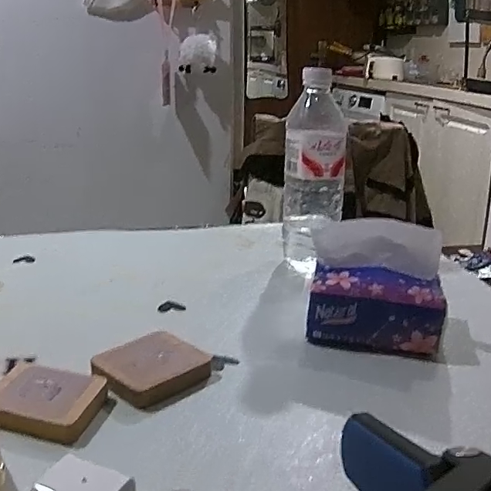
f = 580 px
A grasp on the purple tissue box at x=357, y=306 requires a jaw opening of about 7.0 centimetres.
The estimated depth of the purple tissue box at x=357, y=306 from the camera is 45.8 centimetres.
